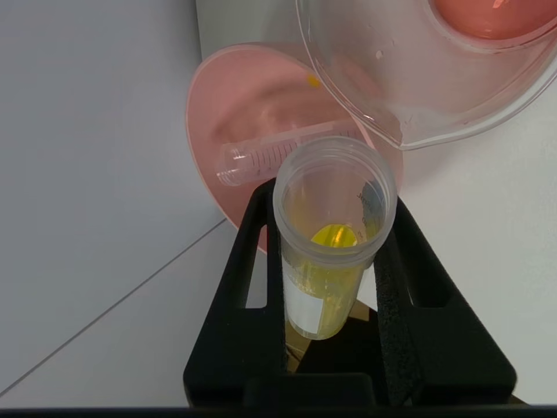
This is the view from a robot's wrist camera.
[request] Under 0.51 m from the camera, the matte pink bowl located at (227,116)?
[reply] yes
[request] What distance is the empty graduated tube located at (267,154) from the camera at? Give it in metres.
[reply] 0.259
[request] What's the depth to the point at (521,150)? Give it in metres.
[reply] 0.199
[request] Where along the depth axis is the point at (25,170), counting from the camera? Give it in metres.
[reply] 0.249
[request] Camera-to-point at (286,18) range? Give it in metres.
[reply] 0.248
